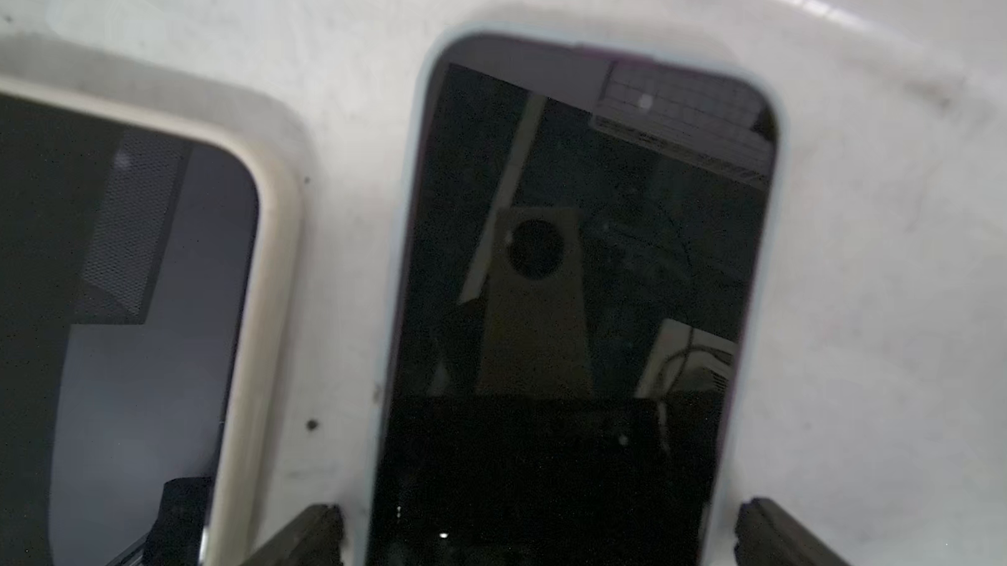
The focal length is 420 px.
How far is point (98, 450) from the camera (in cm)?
8.4
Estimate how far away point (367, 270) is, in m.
0.090
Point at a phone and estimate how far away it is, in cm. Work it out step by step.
Location: (595, 160)
Endpoints: (394, 344), (732, 383)
Size in the image = √((732 − 394)² + (383 − 344)²) = 340 px
Physical size ≈ 7.4 cm
Distance = focal length × physical size ÷ size in the image = 420 × 7.4 ÷ 340 = 9.1 cm
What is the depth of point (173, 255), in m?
0.083
